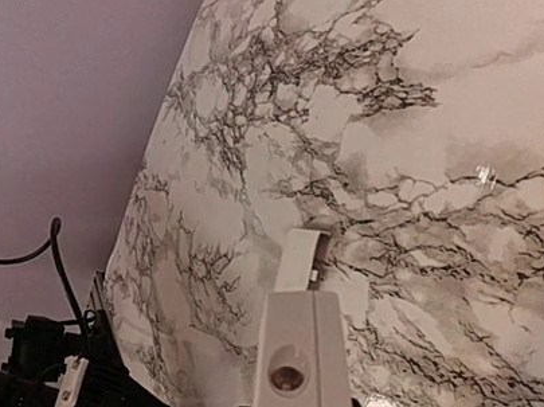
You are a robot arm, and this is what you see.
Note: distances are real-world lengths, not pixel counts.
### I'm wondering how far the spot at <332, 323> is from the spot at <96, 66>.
72.3 centimeters

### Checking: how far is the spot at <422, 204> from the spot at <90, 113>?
63.3 centimeters

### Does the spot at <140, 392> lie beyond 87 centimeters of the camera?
no

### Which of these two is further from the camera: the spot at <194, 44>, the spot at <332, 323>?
the spot at <194, 44>

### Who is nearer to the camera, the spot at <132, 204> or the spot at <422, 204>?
the spot at <422, 204>

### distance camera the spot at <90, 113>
71.5 centimeters

